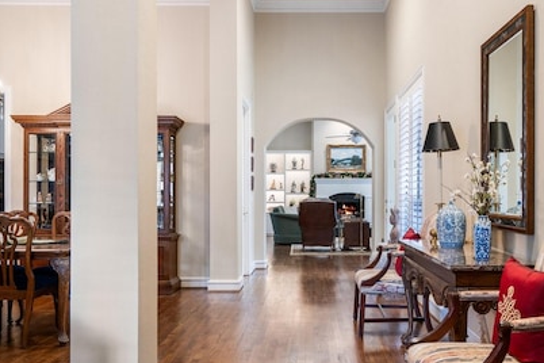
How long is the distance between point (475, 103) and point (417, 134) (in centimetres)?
227

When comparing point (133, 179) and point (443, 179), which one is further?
point (443, 179)

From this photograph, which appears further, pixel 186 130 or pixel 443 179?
pixel 186 130

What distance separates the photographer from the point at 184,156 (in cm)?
724

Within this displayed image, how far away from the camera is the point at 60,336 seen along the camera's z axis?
4.56 metres

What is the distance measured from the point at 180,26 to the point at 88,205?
473cm

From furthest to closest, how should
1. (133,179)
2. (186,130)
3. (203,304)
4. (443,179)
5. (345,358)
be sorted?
(186,130) > (203,304) > (443,179) > (345,358) > (133,179)

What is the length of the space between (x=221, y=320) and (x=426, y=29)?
11.3 feet

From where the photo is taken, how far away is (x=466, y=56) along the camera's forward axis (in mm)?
4200

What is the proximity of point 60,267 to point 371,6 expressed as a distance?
20.0ft

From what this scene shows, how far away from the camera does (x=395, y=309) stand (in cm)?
560

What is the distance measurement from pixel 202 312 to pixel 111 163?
119 inches

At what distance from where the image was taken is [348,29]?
28.2 feet

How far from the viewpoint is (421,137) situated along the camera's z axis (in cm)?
597

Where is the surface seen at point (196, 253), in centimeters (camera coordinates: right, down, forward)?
(-93, 90, 722)

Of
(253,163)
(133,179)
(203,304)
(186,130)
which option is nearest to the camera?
(133,179)

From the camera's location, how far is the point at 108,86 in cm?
298

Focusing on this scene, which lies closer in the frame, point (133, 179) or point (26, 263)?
point (133, 179)

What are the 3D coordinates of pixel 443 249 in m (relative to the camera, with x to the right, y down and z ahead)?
(1.04, 0.42, 3.40)

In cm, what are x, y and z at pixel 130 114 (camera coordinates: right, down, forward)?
(-71, -34, 296)

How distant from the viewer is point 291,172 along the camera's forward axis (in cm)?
1615

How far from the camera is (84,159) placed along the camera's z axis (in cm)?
298

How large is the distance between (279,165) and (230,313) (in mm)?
10809
